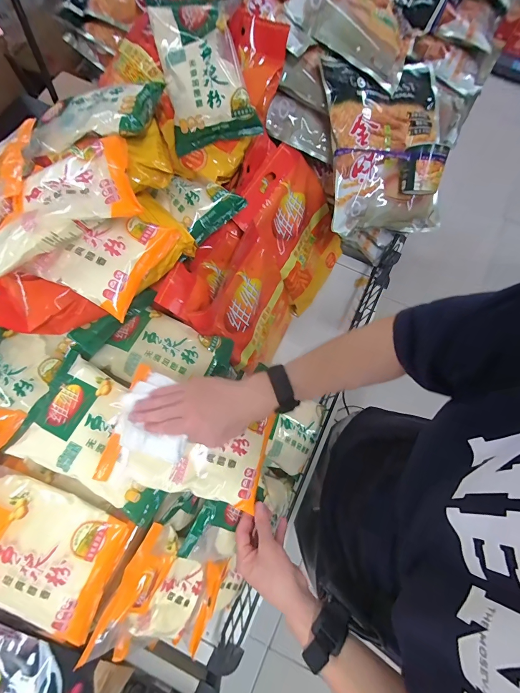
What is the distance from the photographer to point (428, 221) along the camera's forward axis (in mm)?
746

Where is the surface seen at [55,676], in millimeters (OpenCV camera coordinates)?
(-279, 450, 431)

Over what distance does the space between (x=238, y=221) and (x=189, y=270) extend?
158mm

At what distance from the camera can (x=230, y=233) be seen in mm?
649

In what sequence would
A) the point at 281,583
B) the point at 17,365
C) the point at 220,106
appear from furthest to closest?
the point at 220,106 > the point at 17,365 > the point at 281,583

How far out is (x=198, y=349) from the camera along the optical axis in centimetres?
53.4

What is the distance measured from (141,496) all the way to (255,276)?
43.3 centimetres

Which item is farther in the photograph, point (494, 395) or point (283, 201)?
point (283, 201)

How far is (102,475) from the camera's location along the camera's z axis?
1.401 feet

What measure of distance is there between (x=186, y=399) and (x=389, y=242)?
68.8 centimetres

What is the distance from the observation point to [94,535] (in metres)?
0.425

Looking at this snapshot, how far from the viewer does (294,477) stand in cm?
62.8

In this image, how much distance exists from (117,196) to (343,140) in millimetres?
486

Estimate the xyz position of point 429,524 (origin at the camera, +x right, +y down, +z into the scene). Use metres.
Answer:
(0.165, 0.174, 0.309)

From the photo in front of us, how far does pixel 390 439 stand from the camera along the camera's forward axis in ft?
1.620

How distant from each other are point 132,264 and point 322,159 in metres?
0.516

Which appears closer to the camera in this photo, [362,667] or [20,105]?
[362,667]

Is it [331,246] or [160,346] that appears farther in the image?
[331,246]

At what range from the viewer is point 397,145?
2.213ft

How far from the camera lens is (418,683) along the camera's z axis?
0.927 ft

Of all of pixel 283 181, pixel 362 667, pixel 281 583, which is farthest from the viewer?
pixel 283 181

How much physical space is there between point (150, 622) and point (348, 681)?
11.53 inches

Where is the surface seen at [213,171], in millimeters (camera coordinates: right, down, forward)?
(-88, -333, 600)
